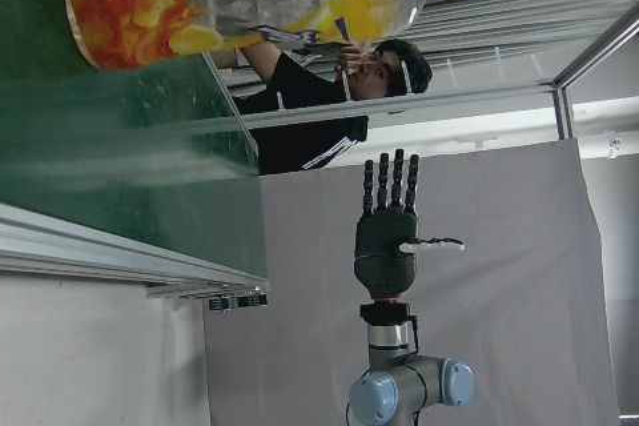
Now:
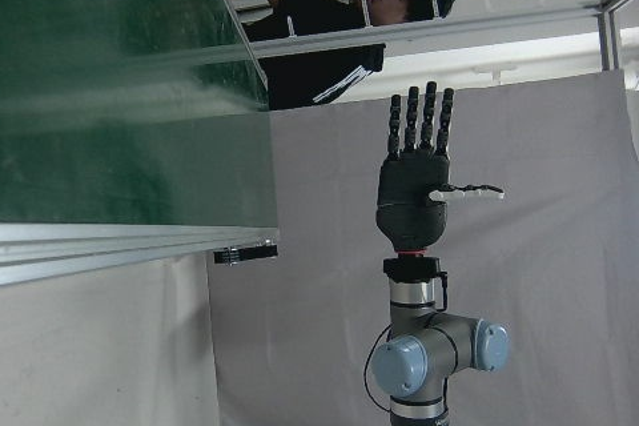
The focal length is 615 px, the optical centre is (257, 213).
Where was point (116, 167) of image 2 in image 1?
[138, 202]
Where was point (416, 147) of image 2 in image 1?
[387, 205]
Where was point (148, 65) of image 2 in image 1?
[160, 133]
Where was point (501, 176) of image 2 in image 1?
[470, 233]
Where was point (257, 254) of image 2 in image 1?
[248, 303]
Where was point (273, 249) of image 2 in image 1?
[263, 298]
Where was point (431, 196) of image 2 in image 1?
[401, 248]
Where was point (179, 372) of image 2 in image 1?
[175, 412]
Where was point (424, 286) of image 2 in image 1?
[397, 329]
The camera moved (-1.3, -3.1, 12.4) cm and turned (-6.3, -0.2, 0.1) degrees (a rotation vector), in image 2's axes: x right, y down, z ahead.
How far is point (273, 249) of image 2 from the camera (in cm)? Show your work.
Same point in image 1: (263, 298)
Lens distortion: small
With the camera's turn undone = (263, 298) rotated by (6.3, 0.2, -0.1) degrees = (265, 230)
Disparity in y = 230 - 249 = -19 px
Pixels from centre = 230 - 213 = 17 px
Depth = (focal length * move down - pixels from centre * move ahead) / disparity = (615 * (-3.1) - 17 * 12.4) / (-19) = (-1906.5 - 210.8) / (-19) = -2117.3 / (-19) = 111.4 cm
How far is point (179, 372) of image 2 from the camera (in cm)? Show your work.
Same point in image 1: (175, 412)
Lens distortion: small
With the camera's turn undone = (175, 412) rotated by (6.3, 0.2, -0.1) degrees = (180, 340)
Disparity in y = 340 - 372 = -32 px
Pixels from centre = 340 - 213 = 127 px
Depth = (focal length * move down - pixels from centre * move ahead) / disparity = (615 * (-3.1) - 127 * 12.4) / (-32) = (-1906.5 - 1574.8) / (-32) = -3481.3 / (-32) = 108.8 cm
